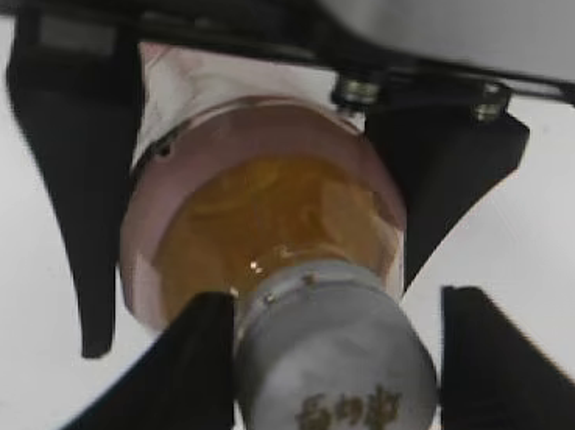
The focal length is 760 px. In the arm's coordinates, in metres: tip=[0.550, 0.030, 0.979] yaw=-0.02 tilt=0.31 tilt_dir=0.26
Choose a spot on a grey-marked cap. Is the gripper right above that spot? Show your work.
Grey-marked cap: pixel (337, 396)
Going straight down, the gripper lands at: (340, 348)
Error right in the picture ≈ -0.006 m
Error up in the picture ≈ 0.003 m
Picture right, in the arm's axes = (cos(yaw), sin(yaw)) = (cos(-0.02), sin(-0.02)) = (1.000, -0.020)
Picture up, in the arm's axes = (-sin(yaw), cos(yaw)) = (0.020, 1.000)
Move = error right × picture right + error up × picture up = -0.006 × (1.000, -0.020) + 0.003 × (0.020, 1.000) = (-0.006, 0.003) m
Goal = tip + move = (0.550, 0.030) + (-0.006, 0.003) = (0.544, 0.033) m
Distance to move = √((-0.006)² + 0.003²) = 0.007 m
Lined up (within 0.02 m)? 0.007 < 0.02, so yes
